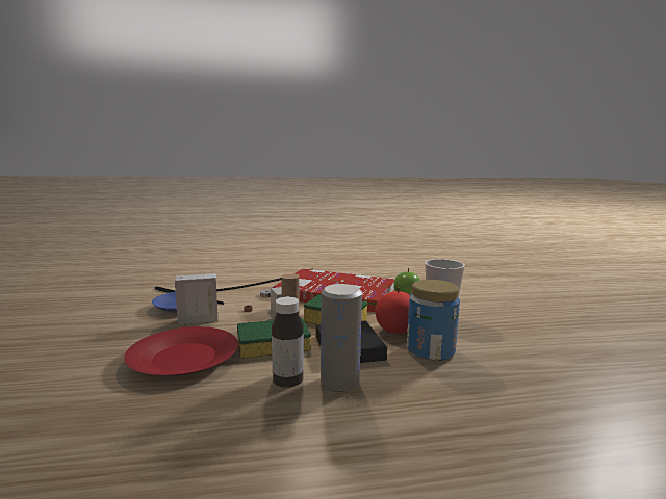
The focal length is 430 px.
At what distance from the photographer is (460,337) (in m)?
0.735

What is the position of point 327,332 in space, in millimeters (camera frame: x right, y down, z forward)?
(-7, 106, 547)

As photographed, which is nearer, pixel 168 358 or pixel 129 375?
pixel 129 375

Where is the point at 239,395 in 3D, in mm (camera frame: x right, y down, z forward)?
(-120, 188, 551)

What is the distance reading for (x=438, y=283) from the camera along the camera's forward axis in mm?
669

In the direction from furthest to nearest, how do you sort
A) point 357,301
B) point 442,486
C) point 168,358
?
point 168,358
point 357,301
point 442,486

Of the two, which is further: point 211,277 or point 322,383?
point 211,277

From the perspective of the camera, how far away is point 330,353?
1.807ft

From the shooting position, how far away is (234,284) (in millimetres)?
1008

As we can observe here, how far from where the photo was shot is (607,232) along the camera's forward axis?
5.764 feet

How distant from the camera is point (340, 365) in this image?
1.805ft

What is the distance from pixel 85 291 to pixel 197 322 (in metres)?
0.343

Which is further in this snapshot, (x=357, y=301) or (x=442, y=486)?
(x=357, y=301)

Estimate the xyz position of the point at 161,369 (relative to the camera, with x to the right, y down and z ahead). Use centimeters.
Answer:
(-24.2, 17.0, 60.5)

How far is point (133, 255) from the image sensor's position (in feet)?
4.169

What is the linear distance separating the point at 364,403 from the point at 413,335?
0.157m

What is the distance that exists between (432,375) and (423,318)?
8.2 centimetres

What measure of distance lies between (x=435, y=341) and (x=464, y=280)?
0.468 m

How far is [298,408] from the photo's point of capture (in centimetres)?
52.6

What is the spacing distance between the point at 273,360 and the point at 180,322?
0.273 m

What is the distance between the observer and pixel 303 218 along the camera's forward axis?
199.9 centimetres

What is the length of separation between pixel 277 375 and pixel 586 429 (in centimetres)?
37.6

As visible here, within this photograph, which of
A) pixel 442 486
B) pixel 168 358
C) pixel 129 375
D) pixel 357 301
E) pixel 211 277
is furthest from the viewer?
pixel 211 277
